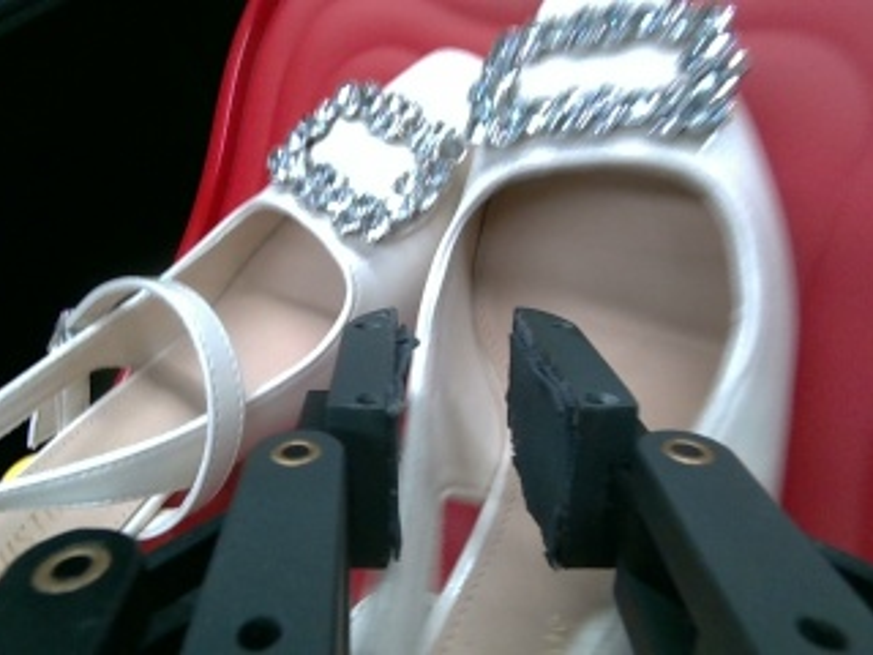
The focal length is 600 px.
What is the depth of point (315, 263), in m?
0.18
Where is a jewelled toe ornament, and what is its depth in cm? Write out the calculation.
Pixel: (366, 214)
Edges: (326, 213), (413, 101)
Apparent size = √((413 - 326)² + (213 - 101)²) = 142 px
Physical size ≈ 4.0 cm
Depth = focal length · physical size / apparent size = 600 · 4.0 / 142 = 16.9 cm
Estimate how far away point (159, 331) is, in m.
0.18
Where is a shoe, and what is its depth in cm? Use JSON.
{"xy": [219, 334], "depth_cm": 14.7}
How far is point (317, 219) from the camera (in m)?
0.16
